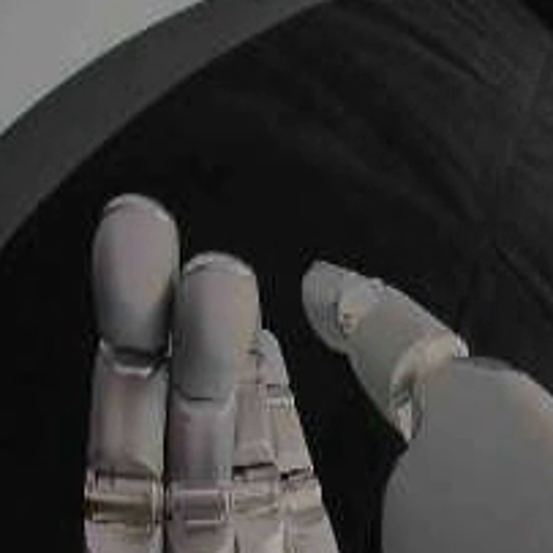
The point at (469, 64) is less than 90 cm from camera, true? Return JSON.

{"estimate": false}

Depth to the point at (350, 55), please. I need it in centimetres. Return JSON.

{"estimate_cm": 113.2}

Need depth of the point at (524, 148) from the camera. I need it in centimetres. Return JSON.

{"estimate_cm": 124.6}

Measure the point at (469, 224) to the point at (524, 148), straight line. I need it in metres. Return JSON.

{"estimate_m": 0.589}

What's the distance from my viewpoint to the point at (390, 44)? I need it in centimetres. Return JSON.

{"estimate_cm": 123.5}

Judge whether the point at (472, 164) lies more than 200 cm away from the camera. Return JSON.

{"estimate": false}

